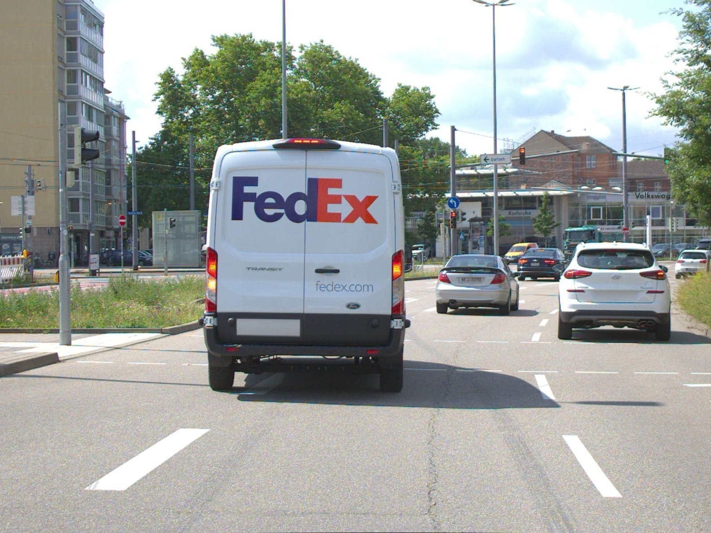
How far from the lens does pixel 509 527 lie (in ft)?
27.5

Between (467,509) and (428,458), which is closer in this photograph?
(467,509)

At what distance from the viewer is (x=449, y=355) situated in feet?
70.6

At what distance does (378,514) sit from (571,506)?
3.94 feet

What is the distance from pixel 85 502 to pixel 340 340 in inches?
218

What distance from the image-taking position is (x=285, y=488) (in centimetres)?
953

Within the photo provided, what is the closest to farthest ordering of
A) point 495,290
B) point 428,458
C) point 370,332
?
1. point 428,458
2. point 370,332
3. point 495,290

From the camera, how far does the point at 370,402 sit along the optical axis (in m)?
14.9

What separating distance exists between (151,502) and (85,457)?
2.10m

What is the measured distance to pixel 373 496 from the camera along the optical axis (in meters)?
9.29

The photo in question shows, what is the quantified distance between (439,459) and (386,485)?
135cm

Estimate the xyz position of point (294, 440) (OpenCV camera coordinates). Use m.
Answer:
(-0.48, 1.35, 11.93)

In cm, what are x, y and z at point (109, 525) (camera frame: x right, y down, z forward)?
(-134, 141, 836)

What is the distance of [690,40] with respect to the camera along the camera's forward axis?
99.2 feet

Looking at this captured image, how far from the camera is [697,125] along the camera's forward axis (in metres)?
29.8

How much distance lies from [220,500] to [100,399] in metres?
6.13

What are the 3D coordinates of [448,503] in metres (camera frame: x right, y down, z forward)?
(0.55, 1.39, 9.00)

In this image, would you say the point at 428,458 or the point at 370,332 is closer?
the point at 428,458

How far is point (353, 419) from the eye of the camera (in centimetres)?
1335

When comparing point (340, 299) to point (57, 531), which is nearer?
point (57, 531)

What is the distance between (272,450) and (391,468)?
3.97 feet

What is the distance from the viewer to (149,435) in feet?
39.6

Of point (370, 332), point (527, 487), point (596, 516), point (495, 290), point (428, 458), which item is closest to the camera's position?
point (596, 516)
